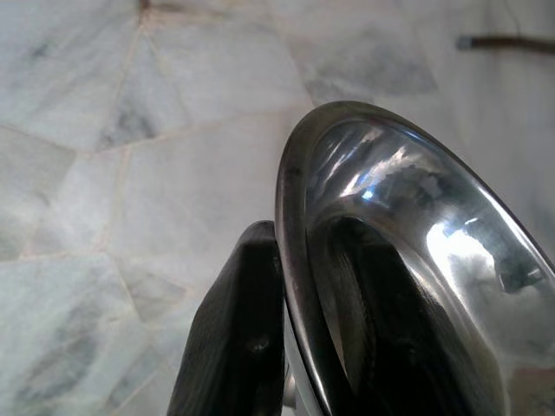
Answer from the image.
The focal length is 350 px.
Estimate the true distance between point (351, 92) and point (296, 26). Round it. Spell it out. nineteen centimetres
Estimate the true distance between point (342, 364) and point (56, 192). Round it. Spell it out. seventy-four centimetres
Estimate the true distance between point (429, 244) and point (327, 27). Round it. Spell it out. seventy-three centimetres
Point (296, 26) vs point (398, 198): how much deeper into the scene is the first? Round it. Spell it out. sixty centimetres
4.9 centimetres — is point (342, 364) closer than that to the camera? True or false? false
camera to point (351, 92) longer than camera to point (429, 244)? True or false? true
